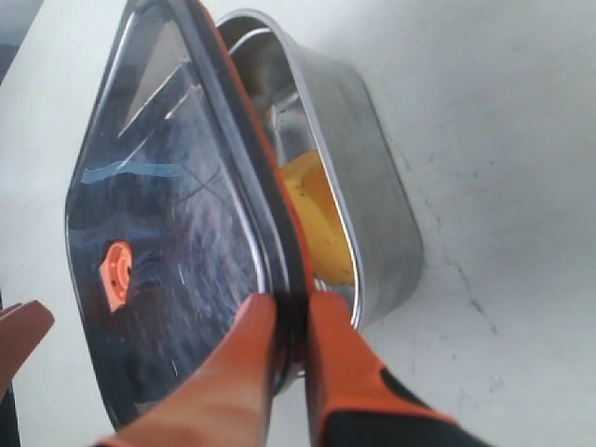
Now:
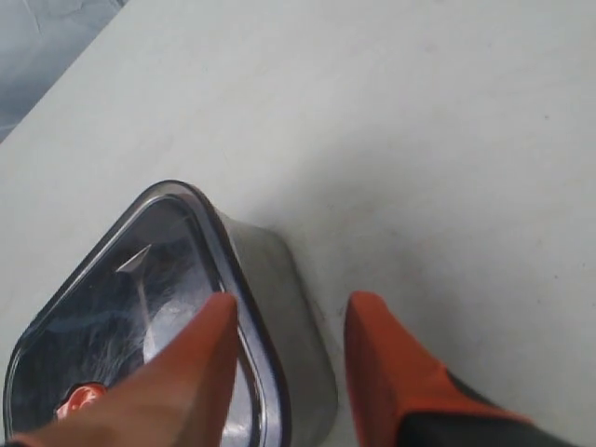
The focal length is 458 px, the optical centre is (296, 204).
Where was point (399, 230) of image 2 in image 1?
[521, 44]
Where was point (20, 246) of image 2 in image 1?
[78, 110]
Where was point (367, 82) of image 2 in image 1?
out of view
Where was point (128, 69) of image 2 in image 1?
out of view
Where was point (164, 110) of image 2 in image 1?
out of view
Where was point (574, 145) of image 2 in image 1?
out of view
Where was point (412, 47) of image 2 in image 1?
out of view
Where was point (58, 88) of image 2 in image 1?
out of view
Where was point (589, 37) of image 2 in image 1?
out of view
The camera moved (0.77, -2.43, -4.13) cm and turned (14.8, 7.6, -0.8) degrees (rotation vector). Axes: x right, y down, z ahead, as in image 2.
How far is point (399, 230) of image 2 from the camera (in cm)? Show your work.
In image 1: (521, 44)
Lens distortion: small
Without the rotation = (521, 44) rotated by (-14.8, -7.6, 0.8) degrees = (442, 176)
Shift in y = 176 − 230 = -54 px
Pixels from centre = 176 − 204 = -28 px
Depth = (focal length × move down − pixels from centre × move ahead) ÷ shift = (458 × (-2.43) − (-28) × (-4.13)) ÷ (-54) = (-1112.94 − 115.64) ÷ (-54) = -1228.58 ÷ (-54) = 22.8 cm
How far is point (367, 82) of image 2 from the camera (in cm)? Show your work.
In image 1: out of view, so can't triangulate
Depth by eye ≈ 26.0 cm
